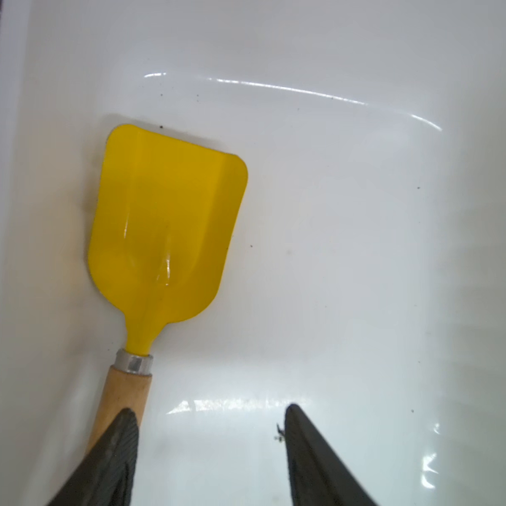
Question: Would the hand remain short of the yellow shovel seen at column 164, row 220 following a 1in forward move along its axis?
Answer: Yes.

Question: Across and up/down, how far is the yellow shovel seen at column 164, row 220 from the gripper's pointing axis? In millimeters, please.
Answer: Left: 22mm / up: 44mm.

